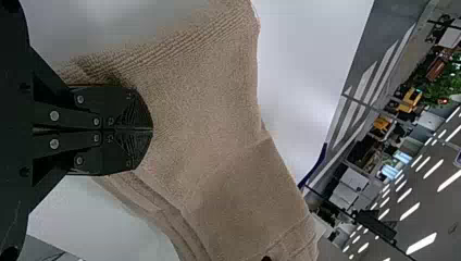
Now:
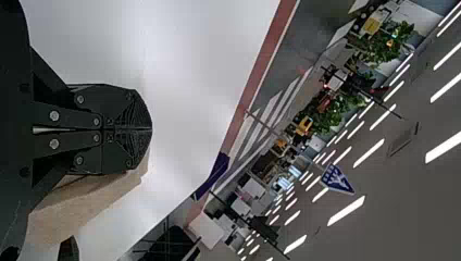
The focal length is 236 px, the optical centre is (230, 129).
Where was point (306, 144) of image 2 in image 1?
[414, 122]
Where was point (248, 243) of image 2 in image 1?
[354, 240]
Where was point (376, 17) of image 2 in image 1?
out of view
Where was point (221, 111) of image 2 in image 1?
[339, 58]
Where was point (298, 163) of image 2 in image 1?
[406, 147]
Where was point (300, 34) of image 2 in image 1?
out of view
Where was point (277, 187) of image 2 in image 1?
[382, 177]
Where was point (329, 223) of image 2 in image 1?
out of view
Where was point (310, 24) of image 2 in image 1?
out of view
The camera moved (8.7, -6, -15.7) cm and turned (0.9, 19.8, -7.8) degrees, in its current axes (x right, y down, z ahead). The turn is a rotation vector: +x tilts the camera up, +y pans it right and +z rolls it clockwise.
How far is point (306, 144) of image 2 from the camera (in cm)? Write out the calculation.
Match in image 1: (414, 122)
Lens distortion: small
Corrected for the turn = (414, 122) rotated by (-0.9, -19.8, 7.8) degrees = (307, 142)
Shift in y = 142 - 144 = -2 px, too small to triangulate
Depth ≈ 994.6 cm
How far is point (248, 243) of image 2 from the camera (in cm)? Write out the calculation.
Match in image 1: (354, 240)
Lens distortion: small
Corrected for the turn = (354, 240) rotated by (-0.9, -19.8, 7.8) degrees = (249, 243)
Shift in x = 249 - 248 = 1 px, too small to triangulate
Depth ≈ 798.9 cm
